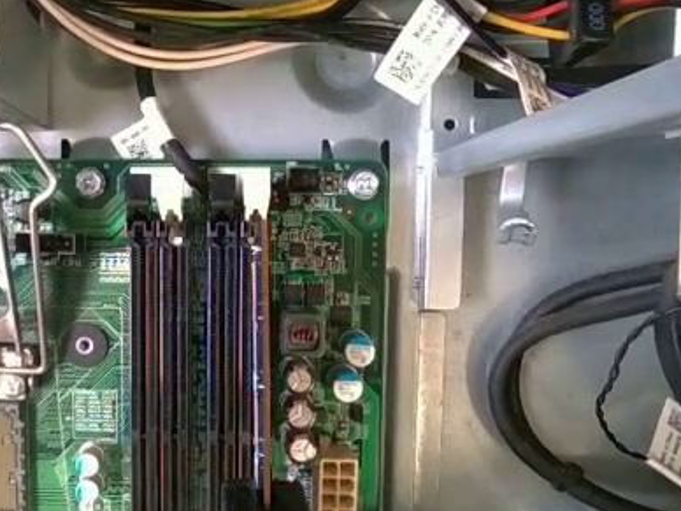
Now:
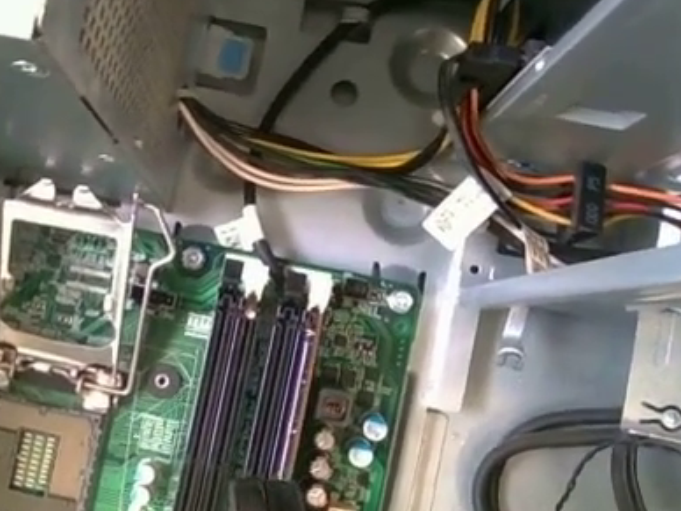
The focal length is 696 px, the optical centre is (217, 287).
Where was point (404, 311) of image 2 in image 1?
[370, 196]
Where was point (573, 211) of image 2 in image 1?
[570, 19]
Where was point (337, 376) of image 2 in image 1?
[301, 295]
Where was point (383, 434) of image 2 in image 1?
[371, 356]
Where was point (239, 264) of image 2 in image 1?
[145, 178]
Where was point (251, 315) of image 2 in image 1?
[177, 240]
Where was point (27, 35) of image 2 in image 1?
out of view
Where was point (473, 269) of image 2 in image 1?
[447, 125]
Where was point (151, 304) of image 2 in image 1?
[46, 253]
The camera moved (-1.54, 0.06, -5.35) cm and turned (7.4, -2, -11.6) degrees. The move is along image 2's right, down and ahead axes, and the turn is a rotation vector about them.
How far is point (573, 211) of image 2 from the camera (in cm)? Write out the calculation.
Same point in image 1: (570, 19)
Lens distortion: small
Without the rotation = (570, 19) rotated by (-7.4, 2, 11.6) degrees = (626, 190)
Parallax in x = 626 - 573 = 53 px
Pixels from centre = 626 - 217 = 409 px
Depth = (focal length * move right - pixels from centre * move ahead) / parallax = (696 * (-1.54) - 409 * (-5.35)) / 53 = (-1071.84 - (-2188.15)) / 53 = 1116.31 / 53 = 21.1 cm
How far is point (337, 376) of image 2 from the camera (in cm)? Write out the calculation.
Same point in image 1: (301, 295)
Lens distortion: small
Without the rotation = (301, 295) rotated by (-7.4, 2, 11.6) degrees = (314, 405)
Parallax in y = 405 - 376 = 29 px
Pixels from centre = 405 - 287 = 118 px
Depth = (focal length * move down - pixels from centre * move ahead) / parallax = (696 * 0.06 - 118 * (-5.35)) / 29 = (41.76 - (-631.3)) / 29 = 673.06 / 29 = 23.2 cm
